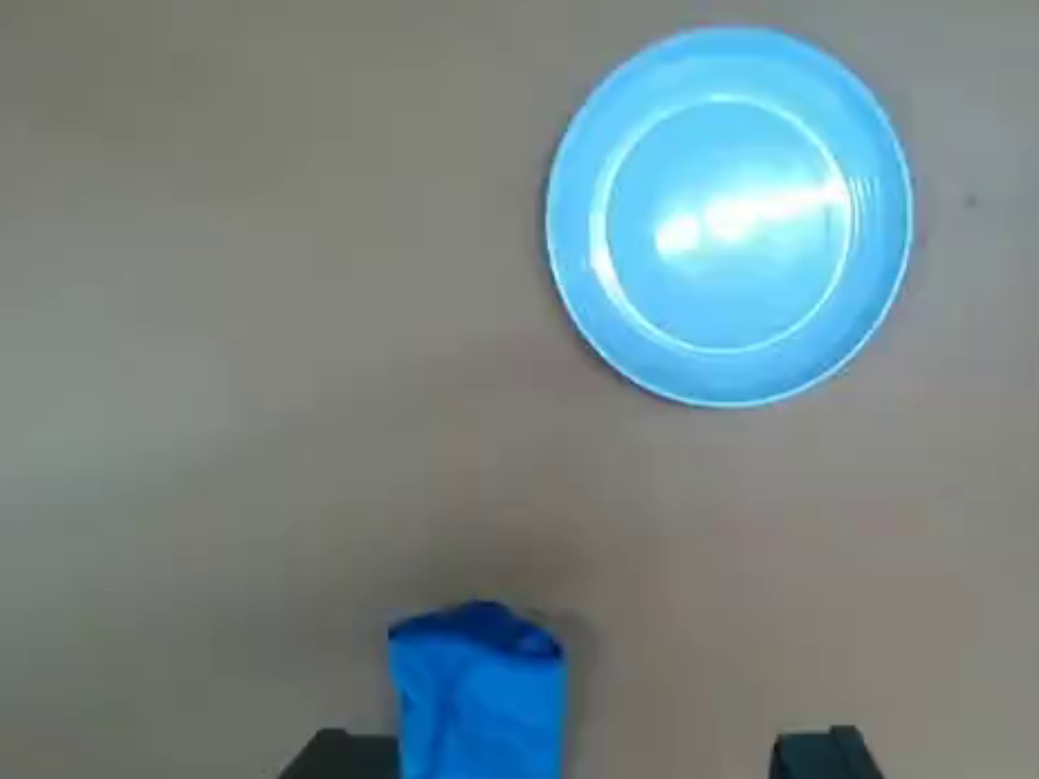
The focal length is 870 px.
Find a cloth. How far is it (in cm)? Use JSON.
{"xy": [479, 730], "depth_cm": 50.2}
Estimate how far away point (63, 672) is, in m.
0.531
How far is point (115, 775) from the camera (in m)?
0.546
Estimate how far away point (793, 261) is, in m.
0.488
